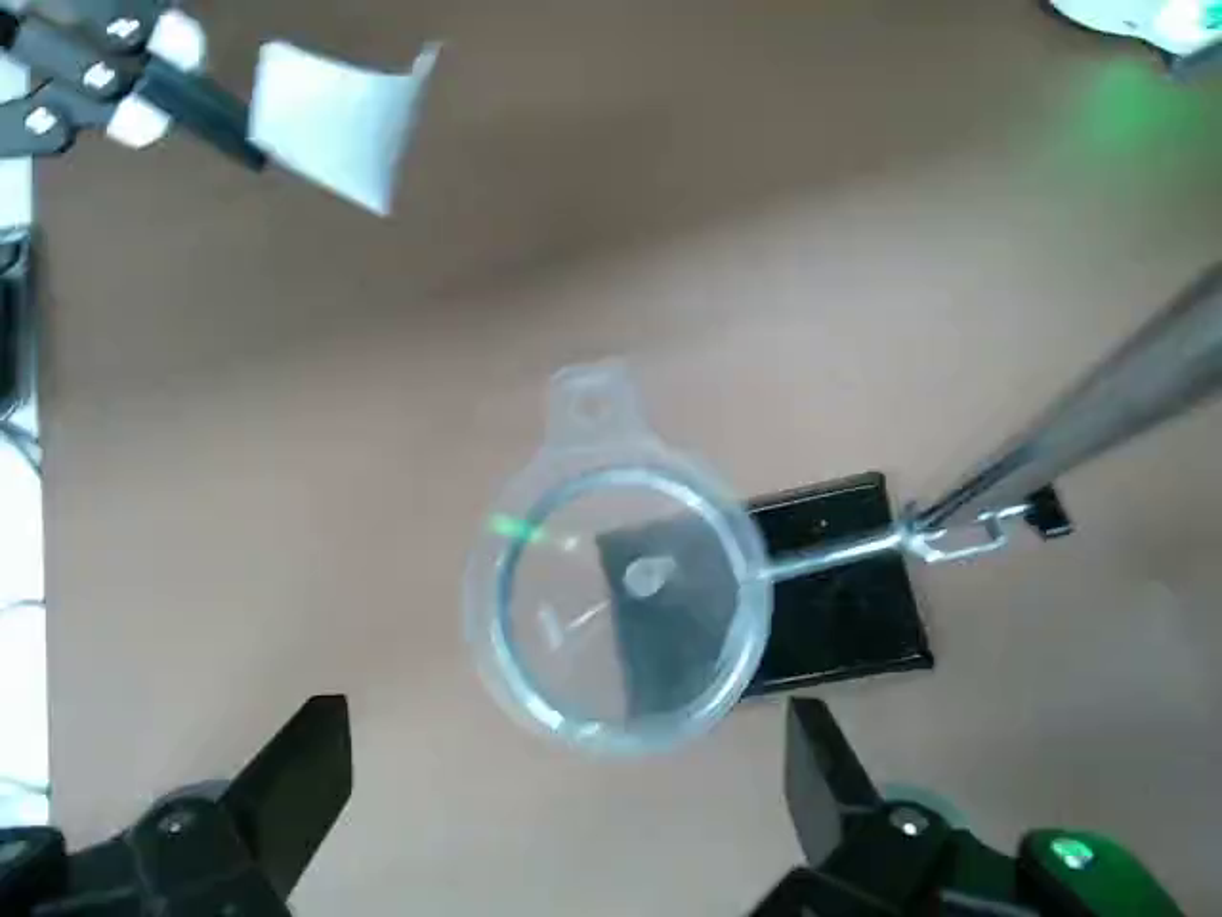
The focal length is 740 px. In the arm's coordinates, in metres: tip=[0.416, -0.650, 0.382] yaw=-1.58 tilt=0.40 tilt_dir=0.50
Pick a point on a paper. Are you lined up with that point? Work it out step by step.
Paper: at (333, 119)
Going straight down, the gripper lands at: (633, 689)
Offset right in the image ≈ -0.145 m
Offset up in the image ≈ 0.244 m
Image right, in the arm's axes = (cos(yaw), sin(yaw)) = (cos(-1.58), sin(-1.58)) = (-0.009, -1.000)
Image up, in the arm's axes = (-sin(yaw), cos(yaw)) = (1.000, -0.009)
Move = offset right × image right + offset up × image up = -0.145 × (-0.009, -1.000) + 0.244 × (1.000, -0.009) = (0.245, 0.143) m
Goal = tip + move = (0.416, -0.650) + (0.245, 0.143) = (0.661, -0.507) m
Length of the move = √(0.245² + 0.143²) = 0.284 m
Lined up (within 0.02 m)? 0.284 ≥ 0.02, so no
